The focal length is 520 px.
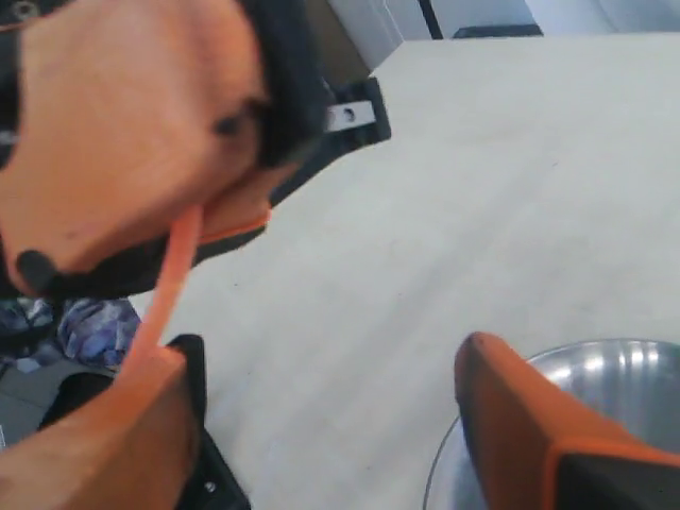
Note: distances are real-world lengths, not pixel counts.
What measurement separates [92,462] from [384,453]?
1.401 ft

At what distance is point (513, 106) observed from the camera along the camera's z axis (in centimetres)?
71.0

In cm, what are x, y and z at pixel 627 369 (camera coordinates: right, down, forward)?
(21.4, 10.1, 39.2)

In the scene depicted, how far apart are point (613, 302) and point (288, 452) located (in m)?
0.326

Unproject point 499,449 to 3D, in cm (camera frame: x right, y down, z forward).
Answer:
(2.9, 3.9, 9.6)

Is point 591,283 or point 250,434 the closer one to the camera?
point 591,283

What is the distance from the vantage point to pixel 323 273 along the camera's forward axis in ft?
2.216

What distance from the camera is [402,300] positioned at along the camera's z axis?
0.571 meters

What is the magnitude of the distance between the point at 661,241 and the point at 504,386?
445 mm

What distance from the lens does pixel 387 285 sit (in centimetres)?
60.0

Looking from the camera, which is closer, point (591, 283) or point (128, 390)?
point (128, 390)

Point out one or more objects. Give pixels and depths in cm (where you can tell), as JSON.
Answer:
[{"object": "stick", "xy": [170, 276]}, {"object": "plate", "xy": [617, 368], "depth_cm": 39.6}]

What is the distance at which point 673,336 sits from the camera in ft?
1.314

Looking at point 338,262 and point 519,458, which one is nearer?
point 519,458

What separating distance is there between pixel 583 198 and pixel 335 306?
0.294m

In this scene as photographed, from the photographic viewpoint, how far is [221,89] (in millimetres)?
104

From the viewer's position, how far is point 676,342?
397mm

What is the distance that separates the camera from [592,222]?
1.679ft
